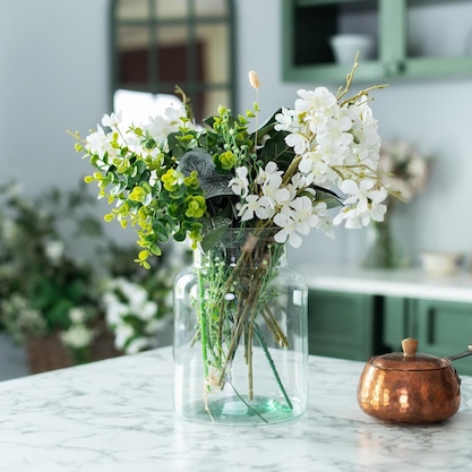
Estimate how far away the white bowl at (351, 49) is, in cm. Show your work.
Opposite edges: (329, 44), (373, 44)
True size ≈ 17.3 cm
Size in the image = 373 − 329 = 44 px
Focal length ≈ 940 px
Depth = focal length × true size ÷ size in the image = 940 × 17.3 ÷ 44 = 369.6 cm
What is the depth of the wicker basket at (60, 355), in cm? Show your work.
Opposite edges: (26, 356), (113, 337)
True size ≈ 34.3 cm
Size in the image = √((113 − 26)² + (356 − 337)²) = 89 px
Depth = focal length × true size ÷ size in the image = 940 × 34.3 ÷ 89 = 362.3 cm
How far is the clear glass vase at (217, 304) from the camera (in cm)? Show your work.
Opposite edges: (240, 228), (240, 424)
True size ≈ 32.7 cm
Size in the image = 424 − 228 = 196 px
Depth = focal length × true size ÷ size in the image = 940 × 32.7 ÷ 196 = 156.8 cm
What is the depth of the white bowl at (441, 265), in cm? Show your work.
Opposite edges: (420, 256), (462, 259)
True size ≈ 15.9 cm
Size in the image = √((462 − 420)² + (259 − 256)²) = 42 px
Depth = focal length × true size ÷ size in the image = 940 × 15.9 ÷ 42 = 355.9 cm
